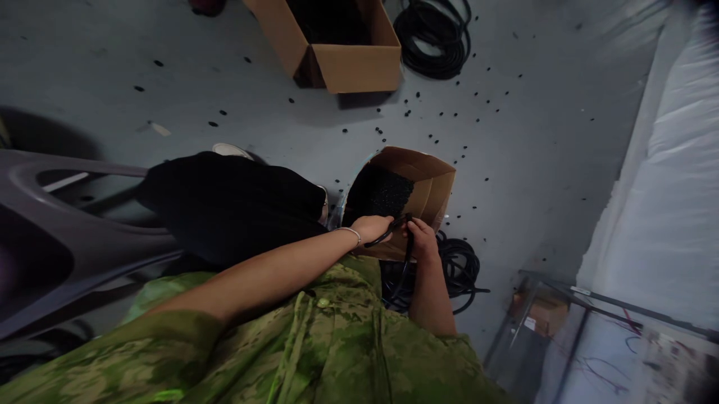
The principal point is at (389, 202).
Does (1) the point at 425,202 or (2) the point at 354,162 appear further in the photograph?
(2) the point at 354,162

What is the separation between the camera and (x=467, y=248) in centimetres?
101.8

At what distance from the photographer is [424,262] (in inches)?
15.37

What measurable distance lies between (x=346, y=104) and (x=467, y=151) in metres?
0.728

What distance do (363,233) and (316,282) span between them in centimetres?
12.1

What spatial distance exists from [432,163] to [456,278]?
2.898 feet

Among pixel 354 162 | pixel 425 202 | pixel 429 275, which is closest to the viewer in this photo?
pixel 429 275

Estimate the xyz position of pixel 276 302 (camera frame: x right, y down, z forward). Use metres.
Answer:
(-0.120, 0.142, 0.190)

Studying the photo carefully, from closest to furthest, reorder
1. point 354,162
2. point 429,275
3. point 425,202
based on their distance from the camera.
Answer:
point 429,275 < point 425,202 < point 354,162

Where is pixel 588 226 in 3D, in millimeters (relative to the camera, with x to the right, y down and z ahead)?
(1835, 301, 1648)

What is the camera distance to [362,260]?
0.346 meters

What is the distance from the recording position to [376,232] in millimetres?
351

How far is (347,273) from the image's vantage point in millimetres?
295

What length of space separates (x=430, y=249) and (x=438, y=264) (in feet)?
0.149

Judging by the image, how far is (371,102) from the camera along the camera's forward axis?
2.738ft

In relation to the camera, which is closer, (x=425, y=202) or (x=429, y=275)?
(x=429, y=275)

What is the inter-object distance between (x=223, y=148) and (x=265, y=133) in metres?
0.180

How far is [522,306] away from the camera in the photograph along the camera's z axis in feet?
3.746

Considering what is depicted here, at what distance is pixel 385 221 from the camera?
39.1 centimetres

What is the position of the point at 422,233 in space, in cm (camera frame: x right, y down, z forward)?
(7.8, 9.5, 41.4)

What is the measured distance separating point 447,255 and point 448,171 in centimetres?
60.4

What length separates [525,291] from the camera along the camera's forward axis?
1.252m
